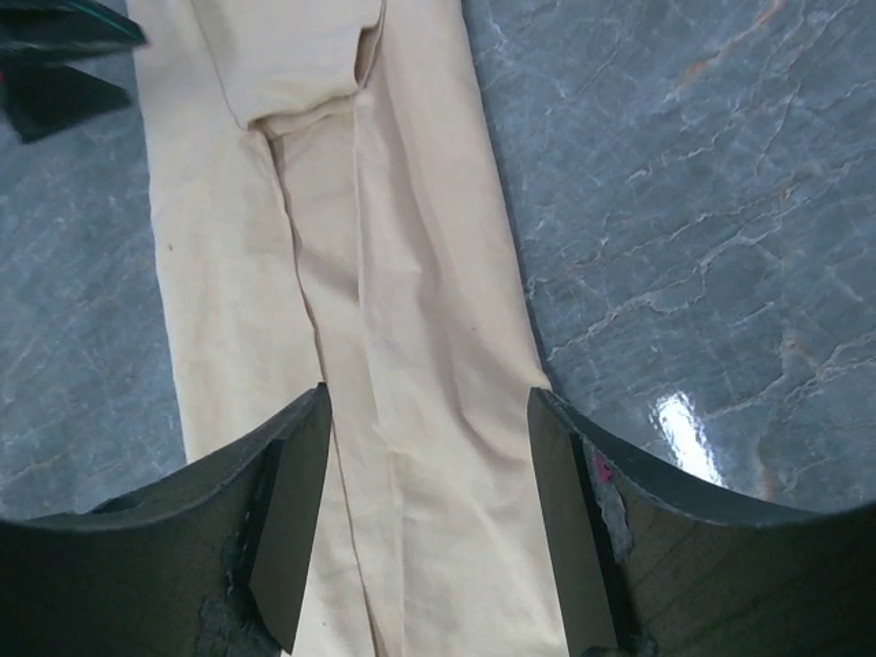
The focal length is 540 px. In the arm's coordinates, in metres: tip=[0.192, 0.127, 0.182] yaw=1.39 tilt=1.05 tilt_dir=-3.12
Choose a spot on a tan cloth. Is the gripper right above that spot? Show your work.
Tan cloth: at (333, 240)
Going straight down, the gripper lands at: (529, 407)
Offset right in the picture ≈ -0.125 m
Offset up in the picture ≈ 0.111 m
Picture right, in the arm's axes = (cos(yaw), sin(yaw)) = (cos(1.39), sin(1.39)) = (0.180, 0.984)
Picture up, in the arm's axes = (-sin(yaw), cos(yaw)) = (-0.984, 0.180)
Move = offset right × picture right + offset up × picture up = -0.125 × (0.180, 0.984) + 0.111 × (-0.984, 0.180) = (-0.132, -0.103) m
Goal = tip + move = (0.192, 0.127) + (-0.132, -0.103) = (0.060, 0.024) m
Distance to move = √((-0.132)² + (-0.103)²) = 0.167 m
Lined up (within 0.02 m)? 0.167 ≥ 0.02, so no
